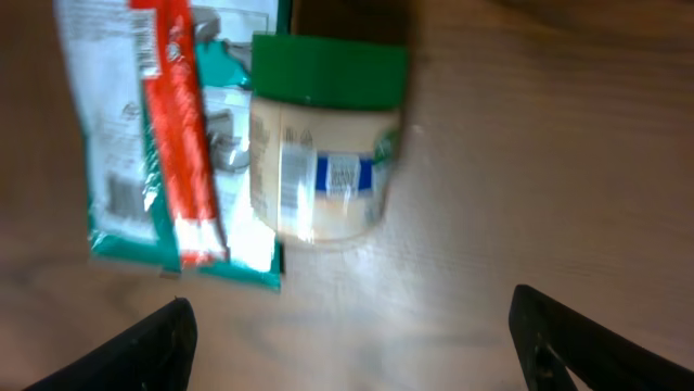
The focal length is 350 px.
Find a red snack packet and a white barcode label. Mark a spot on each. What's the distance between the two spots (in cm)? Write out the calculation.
Red snack packet: at (163, 23), depth ~ 17.6 cm
White barcode label: at (297, 156), depth ~ 13.5 cm
Gap in the image plane ~ 10.3 cm
Depth gap = 17.6 - 13.5 = 4.1 cm
Straight-line distance = sqrt(gap in the image plane**2 + depth gap**2) = sqrt(10.3**2 + 4.1**2) = 11.1 cm
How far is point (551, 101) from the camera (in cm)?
17.1
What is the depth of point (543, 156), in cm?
18.1
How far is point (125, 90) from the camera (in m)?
0.195
